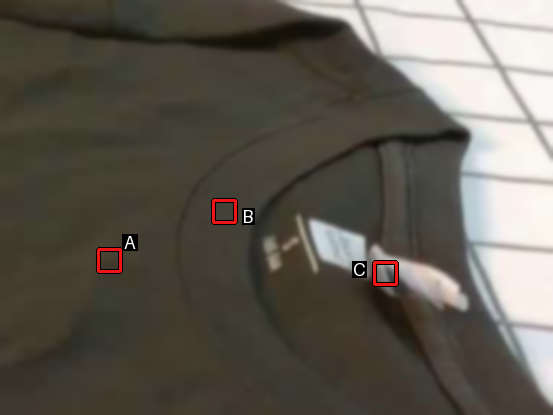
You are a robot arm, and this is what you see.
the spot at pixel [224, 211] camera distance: 40.6 cm
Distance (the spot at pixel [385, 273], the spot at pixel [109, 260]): 8.0 cm
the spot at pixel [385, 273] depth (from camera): 38.9 cm
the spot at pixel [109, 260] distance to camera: 37.3 cm
